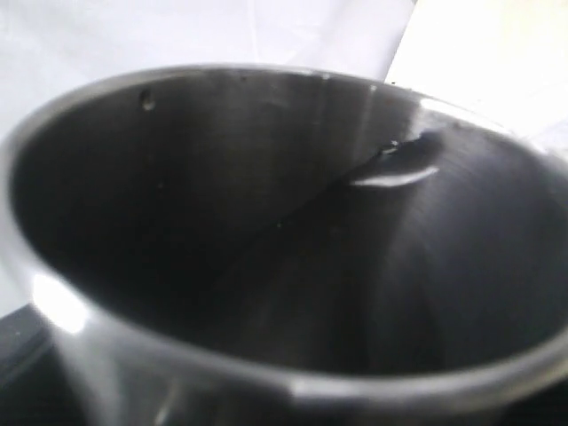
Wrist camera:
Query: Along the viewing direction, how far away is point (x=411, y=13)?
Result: ~69.7 cm
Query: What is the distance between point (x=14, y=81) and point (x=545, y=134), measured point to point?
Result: ~43.9 cm
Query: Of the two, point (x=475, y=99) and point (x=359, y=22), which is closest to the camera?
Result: point (x=475, y=99)
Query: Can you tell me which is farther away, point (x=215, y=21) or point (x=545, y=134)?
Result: point (x=215, y=21)
